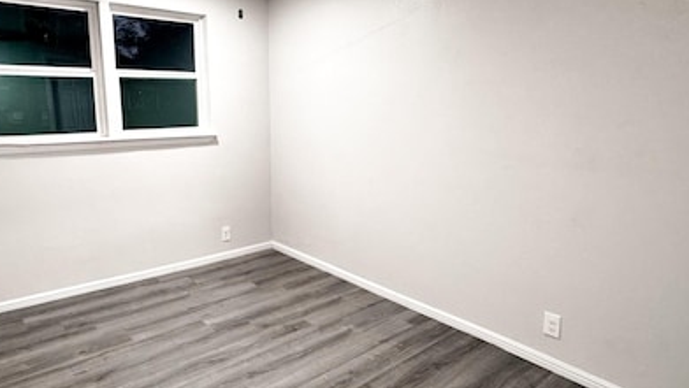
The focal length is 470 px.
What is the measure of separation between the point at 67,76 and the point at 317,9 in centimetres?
198

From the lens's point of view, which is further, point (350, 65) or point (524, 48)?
point (350, 65)

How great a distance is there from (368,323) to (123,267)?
197cm

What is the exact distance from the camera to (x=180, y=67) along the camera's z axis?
380 cm

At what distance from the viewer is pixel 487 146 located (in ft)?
9.43

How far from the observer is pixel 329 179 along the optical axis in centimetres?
392

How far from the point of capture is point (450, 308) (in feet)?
10.6

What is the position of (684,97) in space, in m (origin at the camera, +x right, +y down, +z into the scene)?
(1.43, -0.42, 2.21)

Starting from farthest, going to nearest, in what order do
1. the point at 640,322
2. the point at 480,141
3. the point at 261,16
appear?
the point at 261,16 → the point at 480,141 → the point at 640,322

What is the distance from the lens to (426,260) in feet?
10.8

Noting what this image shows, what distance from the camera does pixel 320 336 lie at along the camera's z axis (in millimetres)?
2993

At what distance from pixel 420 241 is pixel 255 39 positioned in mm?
2311

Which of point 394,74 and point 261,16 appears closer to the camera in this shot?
point 394,74

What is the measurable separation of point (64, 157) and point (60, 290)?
100 centimetres

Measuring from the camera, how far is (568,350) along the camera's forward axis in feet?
8.88

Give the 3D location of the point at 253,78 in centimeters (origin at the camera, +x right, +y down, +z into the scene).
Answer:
(-84, -106, 417)

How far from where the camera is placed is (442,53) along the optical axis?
9.81 feet

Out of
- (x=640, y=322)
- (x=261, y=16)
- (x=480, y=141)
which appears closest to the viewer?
(x=640, y=322)

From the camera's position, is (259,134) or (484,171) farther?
(259,134)

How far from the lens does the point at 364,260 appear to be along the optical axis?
3745mm

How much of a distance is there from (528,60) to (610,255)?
107 centimetres

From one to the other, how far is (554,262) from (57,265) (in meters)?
3.27

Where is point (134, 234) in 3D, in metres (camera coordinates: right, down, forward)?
(-1.70, 0.33, 3.59)
